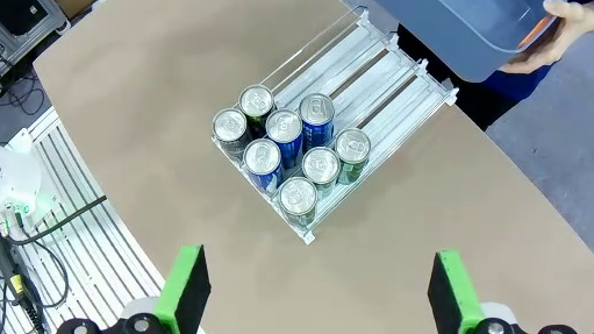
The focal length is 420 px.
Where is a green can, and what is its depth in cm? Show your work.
Location: (352, 142)
Endpoints: (338, 156), (369, 156)
Size in pixels = 369 - 338 = 31 px
Actual size ≈ 4.2 cm
Distance from the camera = focal length * actual size / size in pixels = 420 * 4.2 / 31 = 56.9 cm
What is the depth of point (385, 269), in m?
0.657
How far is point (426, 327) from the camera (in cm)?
62.4
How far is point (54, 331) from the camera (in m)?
0.731
